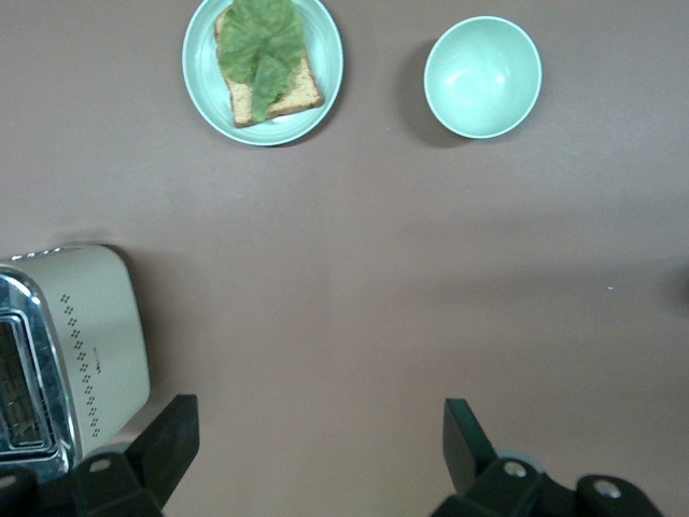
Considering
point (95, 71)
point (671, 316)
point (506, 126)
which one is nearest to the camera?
point (506, 126)

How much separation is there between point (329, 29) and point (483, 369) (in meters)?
0.499

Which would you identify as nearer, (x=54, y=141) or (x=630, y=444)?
(x=54, y=141)

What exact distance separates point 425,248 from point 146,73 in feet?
1.421

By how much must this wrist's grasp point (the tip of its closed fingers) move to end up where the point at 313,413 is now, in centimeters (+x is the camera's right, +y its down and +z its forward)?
(-4.0, 15.9, 45.1)

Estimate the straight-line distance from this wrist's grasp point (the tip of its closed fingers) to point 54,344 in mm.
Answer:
387

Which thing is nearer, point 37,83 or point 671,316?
point 37,83

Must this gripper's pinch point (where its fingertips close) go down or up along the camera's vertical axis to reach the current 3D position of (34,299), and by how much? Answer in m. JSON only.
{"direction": "up", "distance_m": 0.026}

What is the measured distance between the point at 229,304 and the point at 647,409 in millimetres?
624

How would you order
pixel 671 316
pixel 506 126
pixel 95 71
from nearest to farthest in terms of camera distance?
pixel 506 126 < pixel 95 71 < pixel 671 316

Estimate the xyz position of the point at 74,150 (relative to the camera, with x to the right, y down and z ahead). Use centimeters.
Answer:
(-36.8, -15.2, 55.7)

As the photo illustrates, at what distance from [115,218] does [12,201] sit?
14.4cm

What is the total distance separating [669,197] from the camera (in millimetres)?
551

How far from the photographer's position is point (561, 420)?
609mm

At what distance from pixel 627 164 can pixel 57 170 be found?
76.3 centimetres

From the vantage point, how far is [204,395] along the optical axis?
615 mm

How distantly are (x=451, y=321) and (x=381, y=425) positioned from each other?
188 mm

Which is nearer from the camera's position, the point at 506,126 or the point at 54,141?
the point at 506,126

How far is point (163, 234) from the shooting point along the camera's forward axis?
57.4cm

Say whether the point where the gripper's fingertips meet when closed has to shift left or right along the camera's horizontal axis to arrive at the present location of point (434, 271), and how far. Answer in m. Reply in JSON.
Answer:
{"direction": "right", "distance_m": 0.129}

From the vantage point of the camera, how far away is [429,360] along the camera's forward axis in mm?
597

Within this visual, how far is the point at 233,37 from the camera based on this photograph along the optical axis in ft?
1.653

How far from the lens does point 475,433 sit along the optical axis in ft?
0.405

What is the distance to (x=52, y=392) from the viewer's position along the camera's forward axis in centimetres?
42.9

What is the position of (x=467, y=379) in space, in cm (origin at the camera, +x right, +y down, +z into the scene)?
(17.3, 16.8, 60.1)

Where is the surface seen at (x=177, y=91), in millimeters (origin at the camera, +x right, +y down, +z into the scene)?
(-223, -225, 542)

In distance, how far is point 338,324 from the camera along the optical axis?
1.940ft
